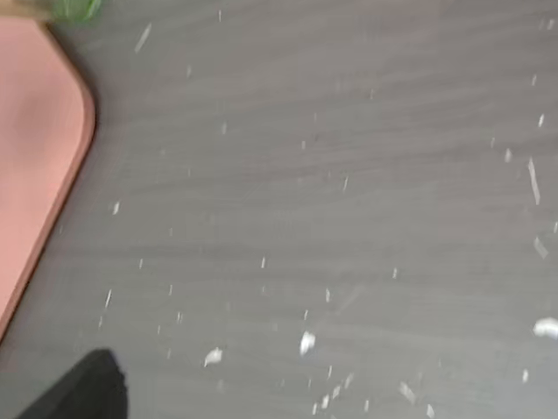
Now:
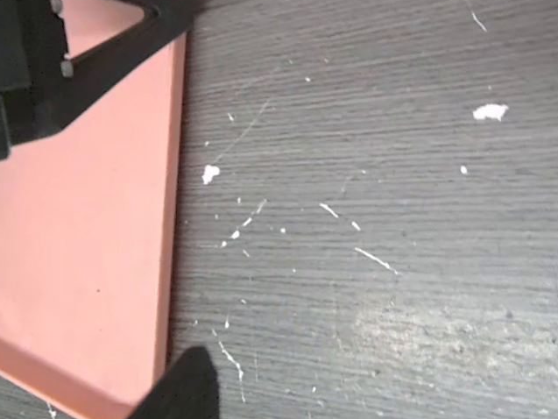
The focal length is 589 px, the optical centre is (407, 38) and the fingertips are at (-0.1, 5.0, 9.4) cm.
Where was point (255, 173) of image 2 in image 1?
[346, 349]
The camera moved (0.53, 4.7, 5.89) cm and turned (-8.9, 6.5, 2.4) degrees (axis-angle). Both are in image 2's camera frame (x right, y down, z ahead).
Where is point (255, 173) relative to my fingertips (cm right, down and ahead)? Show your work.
Match in image 1: (346, 349)
Lens distortion: small, but non-square pixels can throw off triangulation
Depth by eye ≈ 25.4 cm
Right of the camera ≈ -6.5 cm
Down from the camera ≈ 5.4 cm
Offset = (right, down, depth) - fingertips = (-6.5, 5.4, 25.4) - (-0.1, 5.0, 9.4) = (-6.4, 0.4, 16.0) cm
Between the fingers? no
